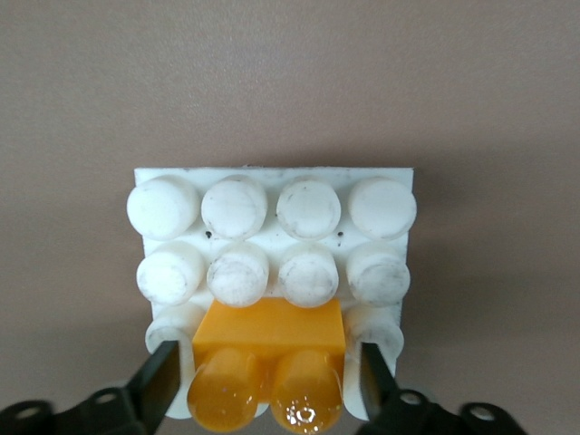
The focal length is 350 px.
In the end effector frame, the vertical misalignment between the approach axis and the small orange-yellow plastic two-stud brick is 1.3 cm up.
